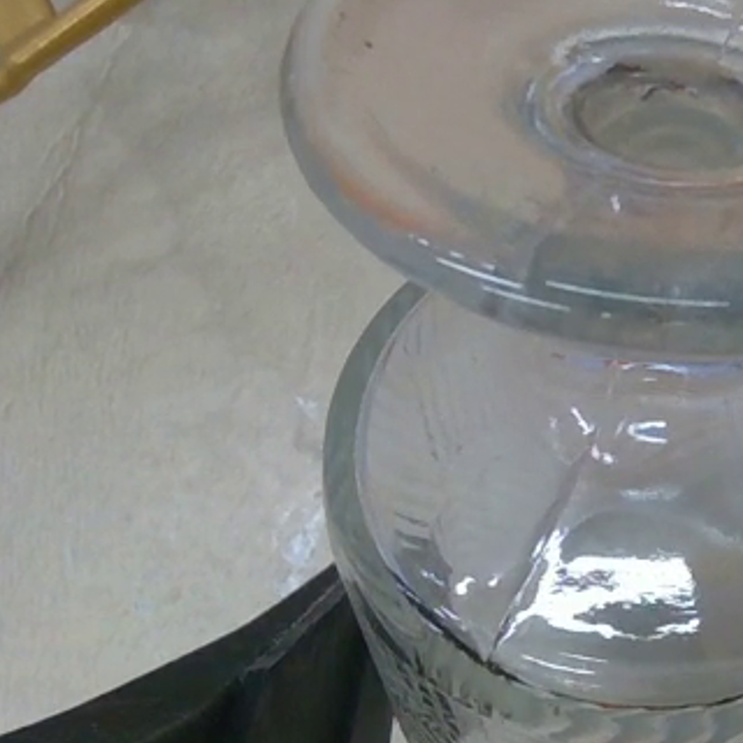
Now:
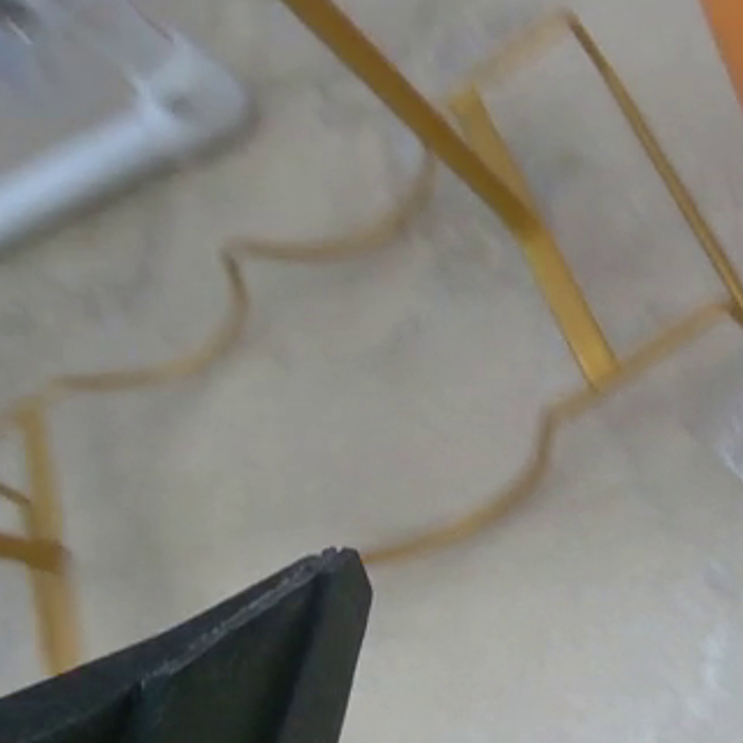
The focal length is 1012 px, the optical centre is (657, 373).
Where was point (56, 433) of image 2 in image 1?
out of view
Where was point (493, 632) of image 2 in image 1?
out of view
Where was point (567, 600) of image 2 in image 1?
[54, 455]
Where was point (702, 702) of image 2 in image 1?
hidden
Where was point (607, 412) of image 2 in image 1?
[131, 120]
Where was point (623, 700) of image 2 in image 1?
[142, 630]
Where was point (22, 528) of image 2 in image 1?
out of view
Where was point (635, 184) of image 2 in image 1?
out of view
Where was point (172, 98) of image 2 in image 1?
out of view
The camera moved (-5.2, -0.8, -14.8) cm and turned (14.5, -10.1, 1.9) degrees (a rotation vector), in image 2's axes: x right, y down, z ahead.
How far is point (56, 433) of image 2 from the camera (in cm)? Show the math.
In image 1: out of view, so can't triangulate
Estimated depth ~ 48.1 cm
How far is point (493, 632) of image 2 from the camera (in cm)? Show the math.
In image 1: out of view, so can't triangulate
Estimated depth ~ 36.3 cm
